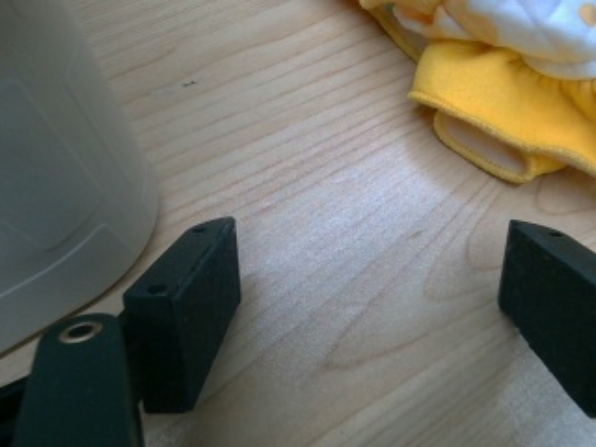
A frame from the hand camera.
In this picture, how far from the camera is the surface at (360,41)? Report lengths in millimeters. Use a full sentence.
The distance from the camera to the surface at (360,41) is 153 mm.
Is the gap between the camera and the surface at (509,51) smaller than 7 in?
Yes.
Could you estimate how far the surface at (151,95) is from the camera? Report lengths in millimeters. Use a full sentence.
The surface at (151,95) has a depth from the camera of 145 mm.
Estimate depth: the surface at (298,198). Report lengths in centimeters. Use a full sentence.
Looking through the camera, the surface at (298,198) is about 12.0 cm away.
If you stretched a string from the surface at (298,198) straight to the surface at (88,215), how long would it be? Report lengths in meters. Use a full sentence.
The direct distance between the surface at (298,198) and the surface at (88,215) works out to 0.054 m.
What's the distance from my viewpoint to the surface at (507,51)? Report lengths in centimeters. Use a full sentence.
The distance from the camera to the surface at (507,51) is 11.3 cm.
